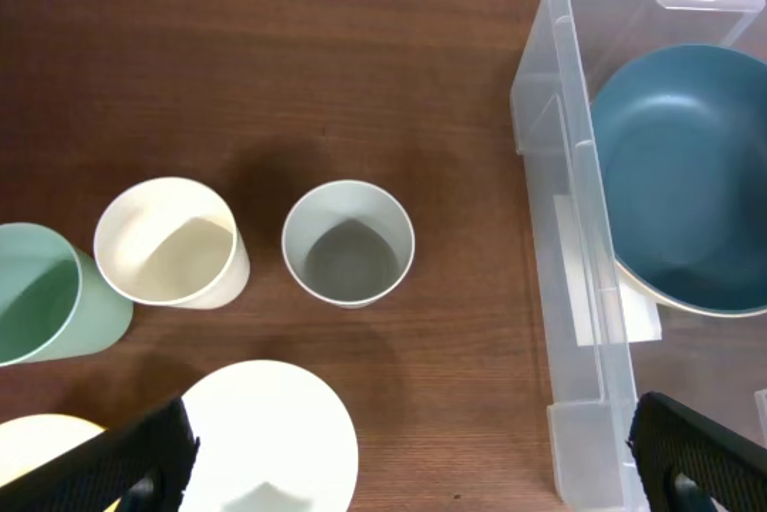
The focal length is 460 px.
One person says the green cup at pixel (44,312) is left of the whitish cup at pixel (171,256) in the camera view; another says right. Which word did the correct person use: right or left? left
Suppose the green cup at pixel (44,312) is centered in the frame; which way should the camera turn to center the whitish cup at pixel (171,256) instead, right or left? right
